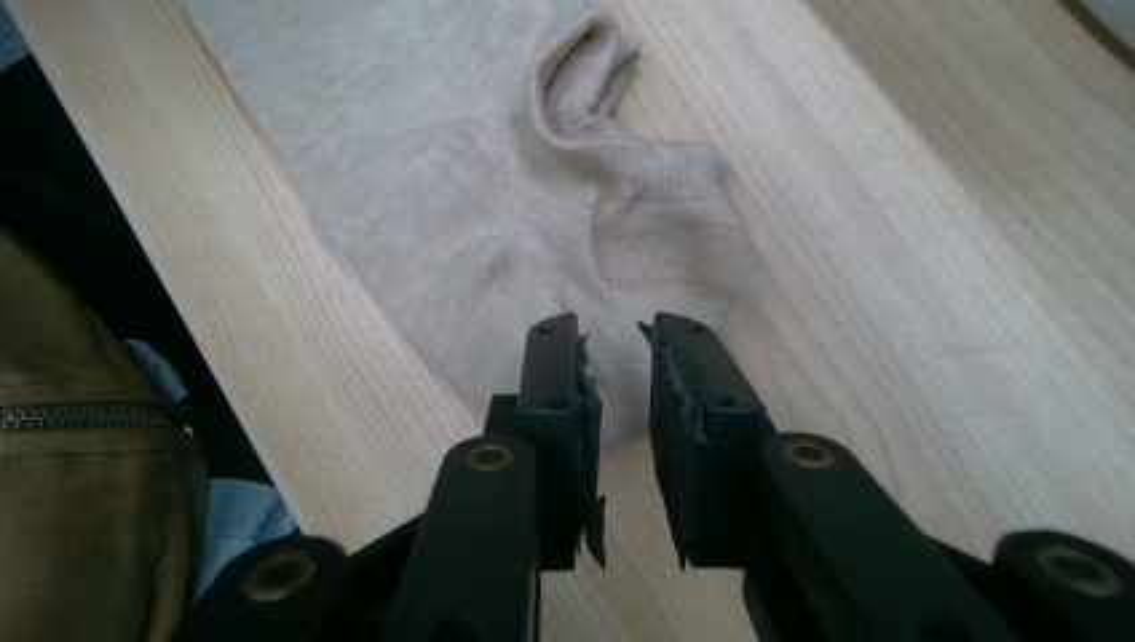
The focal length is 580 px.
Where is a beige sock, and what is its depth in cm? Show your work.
Location: (509, 215)
Edge pixels: (354, 263), (632, 46)
Size in pixels = sqrt((632 - 354)**2 + (263 - 46)**2) = 353 px
True size ~ 8.9 cm
Depth = focal length * true size / size in pixels = 580 * 8.9 / 353 = 14.6 cm
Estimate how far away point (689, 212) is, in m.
0.139
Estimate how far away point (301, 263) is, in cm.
14.8
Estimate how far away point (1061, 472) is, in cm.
12.5
